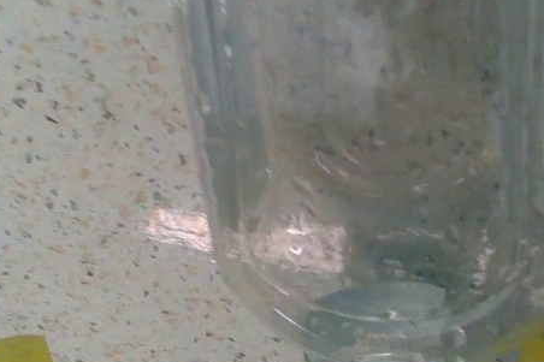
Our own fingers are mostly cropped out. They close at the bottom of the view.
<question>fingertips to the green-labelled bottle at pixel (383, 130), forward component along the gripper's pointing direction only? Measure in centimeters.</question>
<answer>4</answer>
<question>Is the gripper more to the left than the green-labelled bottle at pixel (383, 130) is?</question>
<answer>Yes</answer>
